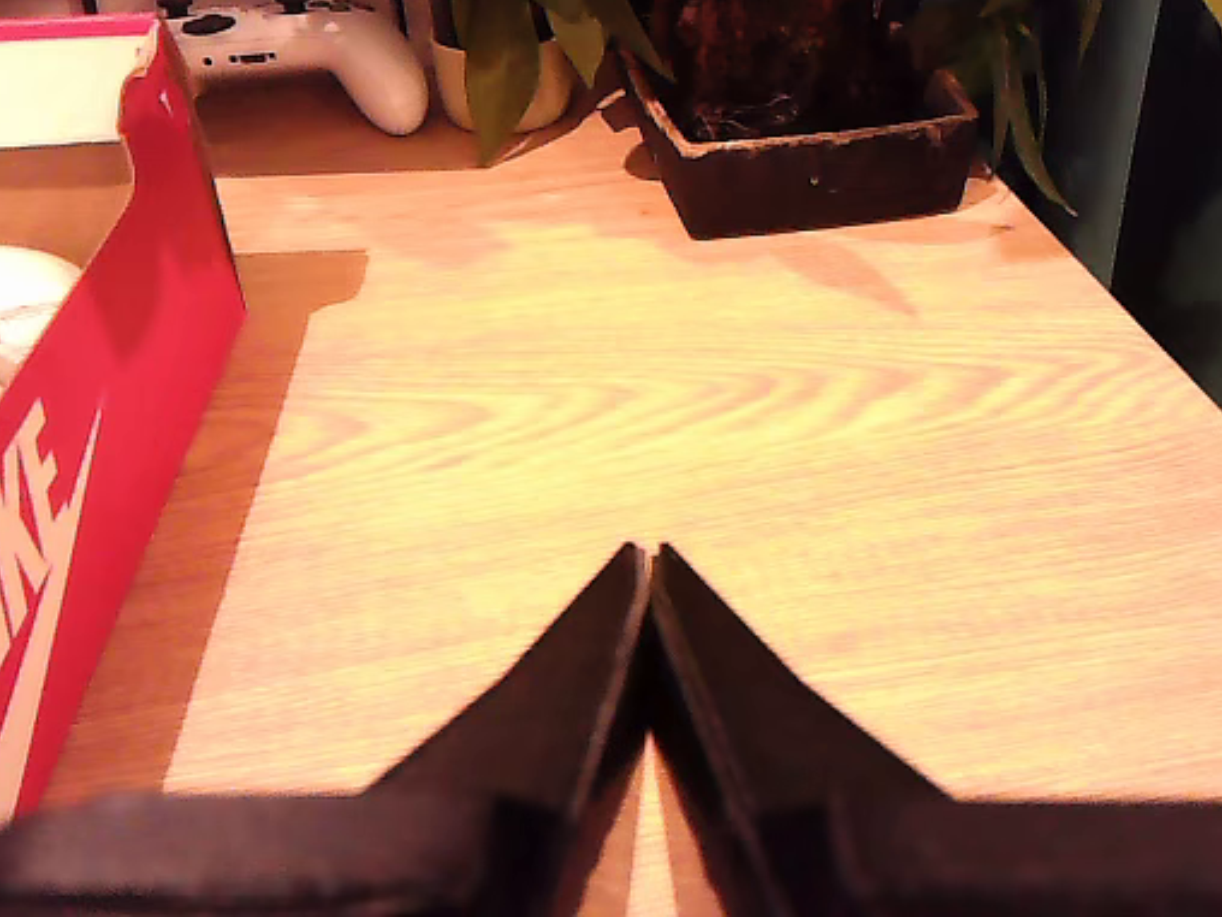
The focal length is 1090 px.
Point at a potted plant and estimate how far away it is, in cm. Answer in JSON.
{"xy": [804, 111], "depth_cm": 49.5}
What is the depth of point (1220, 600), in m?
0.28
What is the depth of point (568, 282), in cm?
41.6
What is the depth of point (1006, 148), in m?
0.48
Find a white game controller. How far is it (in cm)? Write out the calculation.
Pixel: (297, 37)
Edge pixels: (165, 16), (426, 82)
Size in pixels = sqrt((426 - 165)^2 + (82 - 16)^2) = 269 px
Physical size: about 13.4 cm
Depth = focal length * physical size / size in pixels = 1090 * 13.4 / 269 = 54.3 cm
